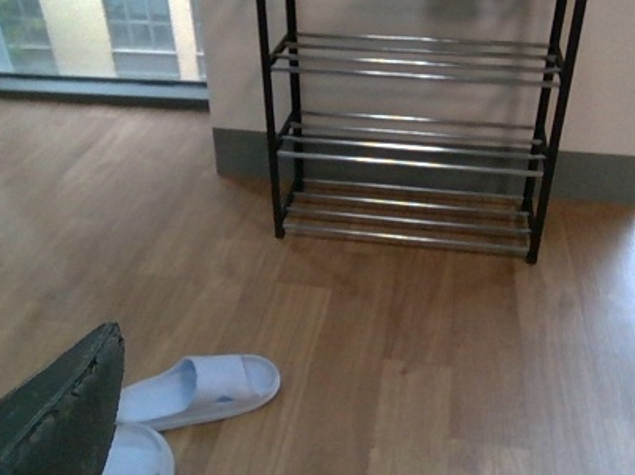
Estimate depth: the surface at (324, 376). 87.1 centimetres
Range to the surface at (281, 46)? 113.7 centimetres
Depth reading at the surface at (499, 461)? 76.2 centimetres
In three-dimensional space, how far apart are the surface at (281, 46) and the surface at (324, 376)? 60.6 centimetres
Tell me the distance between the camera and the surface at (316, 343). 92.5 centimetres
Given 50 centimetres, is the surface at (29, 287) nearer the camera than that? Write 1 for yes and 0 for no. 0
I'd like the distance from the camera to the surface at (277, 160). 117.3 centimetres
